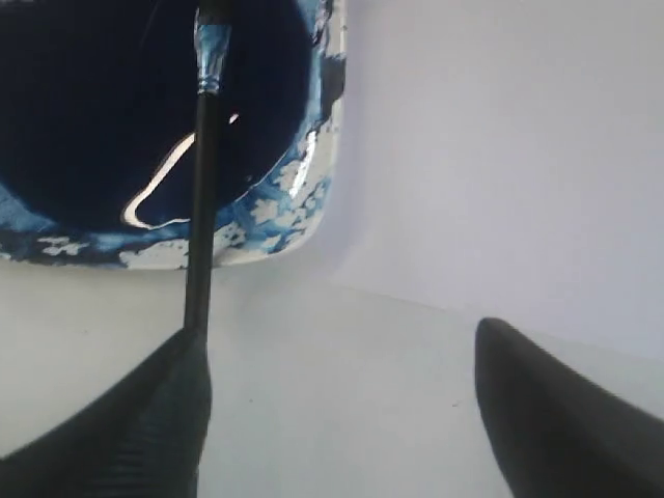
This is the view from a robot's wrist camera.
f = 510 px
Operator: move needed by the fingertips to reach the brush at pixel (199, 175), gripper frame
I need it in cm. (Use absent if it's out of view.)
Robot: 7.0 cm left; 0.4 cm up; 16.6 cm forward
